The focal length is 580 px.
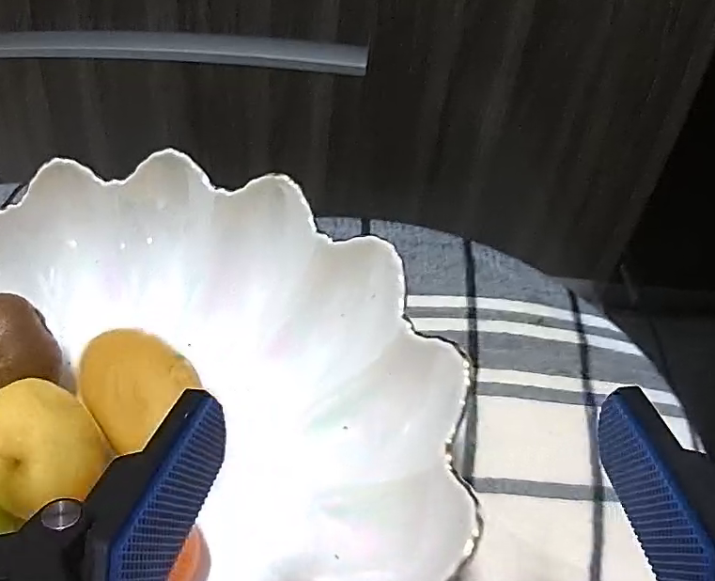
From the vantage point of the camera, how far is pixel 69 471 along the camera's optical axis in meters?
0.180

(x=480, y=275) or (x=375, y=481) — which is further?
(x=480, y=275)

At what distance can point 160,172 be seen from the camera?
0.277 m

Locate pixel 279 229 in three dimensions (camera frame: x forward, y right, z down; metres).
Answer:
(0.270, -0.037, -0.028)

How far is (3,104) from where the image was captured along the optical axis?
0.709 metres

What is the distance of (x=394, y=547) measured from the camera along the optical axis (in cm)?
19.3

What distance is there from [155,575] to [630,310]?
2.662ft

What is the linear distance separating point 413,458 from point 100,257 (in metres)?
0.187

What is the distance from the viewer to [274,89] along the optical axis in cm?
68.1

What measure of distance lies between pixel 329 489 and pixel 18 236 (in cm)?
20.0

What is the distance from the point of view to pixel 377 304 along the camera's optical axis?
9.62 inches

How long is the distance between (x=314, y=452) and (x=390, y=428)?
0.041 m

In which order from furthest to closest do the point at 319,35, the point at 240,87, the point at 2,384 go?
the point at 240,87 → the point at 319,35 → the point at 2,384

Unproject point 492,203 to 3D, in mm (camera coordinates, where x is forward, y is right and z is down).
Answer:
(794, 190, -122)

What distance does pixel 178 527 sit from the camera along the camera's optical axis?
9.4cm

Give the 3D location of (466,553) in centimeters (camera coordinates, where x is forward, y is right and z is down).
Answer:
(16.1, 3.1, 8.0)

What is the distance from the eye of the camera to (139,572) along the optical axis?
0.077m

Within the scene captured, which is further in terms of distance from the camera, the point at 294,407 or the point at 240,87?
the point at 240,87

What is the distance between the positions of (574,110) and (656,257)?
22.8 centimetres

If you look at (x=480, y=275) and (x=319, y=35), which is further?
(x=319, y=35)

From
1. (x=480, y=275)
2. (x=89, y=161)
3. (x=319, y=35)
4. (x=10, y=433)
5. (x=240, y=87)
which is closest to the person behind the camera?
(x=10, y=433)

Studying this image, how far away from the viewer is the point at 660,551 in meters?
0.080

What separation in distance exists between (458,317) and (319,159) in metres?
0.494
